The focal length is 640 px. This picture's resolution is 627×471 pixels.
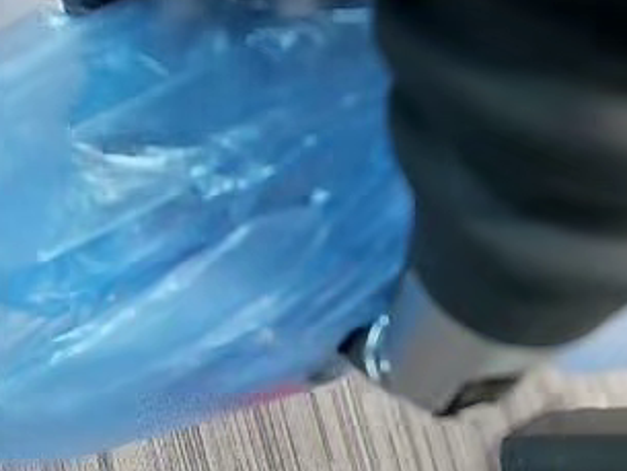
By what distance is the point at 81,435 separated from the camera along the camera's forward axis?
11.0cm

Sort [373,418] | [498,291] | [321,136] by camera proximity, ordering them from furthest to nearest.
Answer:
[373,418], [321,136], [498,291]

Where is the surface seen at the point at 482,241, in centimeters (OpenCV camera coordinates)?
(1.7, 0.1, 6.3)

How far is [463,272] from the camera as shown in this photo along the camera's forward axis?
0.07 meters

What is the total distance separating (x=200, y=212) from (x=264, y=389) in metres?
0.04

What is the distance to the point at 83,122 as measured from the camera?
0.316 ft

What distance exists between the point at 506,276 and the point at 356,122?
3.9cm

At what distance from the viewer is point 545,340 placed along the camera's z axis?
7.5 cm

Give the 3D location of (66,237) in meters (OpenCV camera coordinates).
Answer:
(-0.037, 0.000, 0.098)

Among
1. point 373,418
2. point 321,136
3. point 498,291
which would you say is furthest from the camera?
point 373,418

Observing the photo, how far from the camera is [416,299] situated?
3.27 inches

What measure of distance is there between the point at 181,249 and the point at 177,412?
3.2cm

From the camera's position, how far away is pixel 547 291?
0.216ft

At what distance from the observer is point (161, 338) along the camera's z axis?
99 mm

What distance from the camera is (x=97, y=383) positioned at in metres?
0.10

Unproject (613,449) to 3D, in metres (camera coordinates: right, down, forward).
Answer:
(0.518, 0.370, 1.070)

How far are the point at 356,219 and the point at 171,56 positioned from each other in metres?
0.04

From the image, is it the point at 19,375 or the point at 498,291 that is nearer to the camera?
the point at 498,291

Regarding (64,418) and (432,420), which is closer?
(64,418)

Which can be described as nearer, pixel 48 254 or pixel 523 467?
pixel 48 254

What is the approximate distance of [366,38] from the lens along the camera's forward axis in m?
0.09

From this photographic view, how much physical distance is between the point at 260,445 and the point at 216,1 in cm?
72.1
